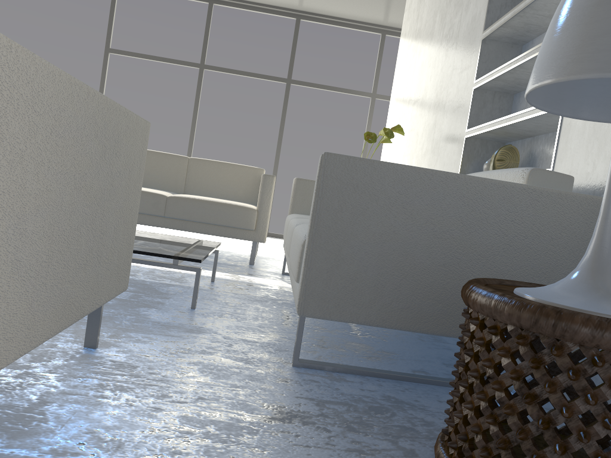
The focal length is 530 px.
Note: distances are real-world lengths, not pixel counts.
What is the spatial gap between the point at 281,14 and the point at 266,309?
4.54 meters

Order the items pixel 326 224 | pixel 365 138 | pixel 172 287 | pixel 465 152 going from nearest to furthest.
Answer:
1. pixel 326 224
2. pixel 172 287
3. pixel 465 152
4. pixel 365 138

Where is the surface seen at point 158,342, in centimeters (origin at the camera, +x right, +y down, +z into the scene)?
(-41, 32, 149)

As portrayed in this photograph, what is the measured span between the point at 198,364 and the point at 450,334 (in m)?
0.67

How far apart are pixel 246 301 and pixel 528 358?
5.04 feet

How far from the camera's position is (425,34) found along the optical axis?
3.93 metres

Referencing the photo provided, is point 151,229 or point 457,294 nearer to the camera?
point 457,294

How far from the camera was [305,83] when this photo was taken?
231 inches

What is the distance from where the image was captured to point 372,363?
161cm

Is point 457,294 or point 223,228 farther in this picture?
point 223,228

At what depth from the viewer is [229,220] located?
3356 millimetres

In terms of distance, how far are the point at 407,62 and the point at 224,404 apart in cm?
385

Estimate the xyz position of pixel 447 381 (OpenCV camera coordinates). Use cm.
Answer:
(40, 43, 149)

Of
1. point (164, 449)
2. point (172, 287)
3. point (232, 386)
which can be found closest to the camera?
point (164, 449)

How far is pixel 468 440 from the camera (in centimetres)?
91

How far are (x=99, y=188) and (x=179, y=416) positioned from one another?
0.47 meters

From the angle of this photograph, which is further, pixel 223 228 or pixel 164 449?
pixel 223 228

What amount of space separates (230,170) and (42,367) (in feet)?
9.37

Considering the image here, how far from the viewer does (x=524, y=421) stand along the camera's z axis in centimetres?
117

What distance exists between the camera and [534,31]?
2.51 meters

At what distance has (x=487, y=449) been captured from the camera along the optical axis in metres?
0.87

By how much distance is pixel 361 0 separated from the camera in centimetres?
523

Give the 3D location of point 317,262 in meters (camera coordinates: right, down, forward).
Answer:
(0.03, 0.09, 1.39)
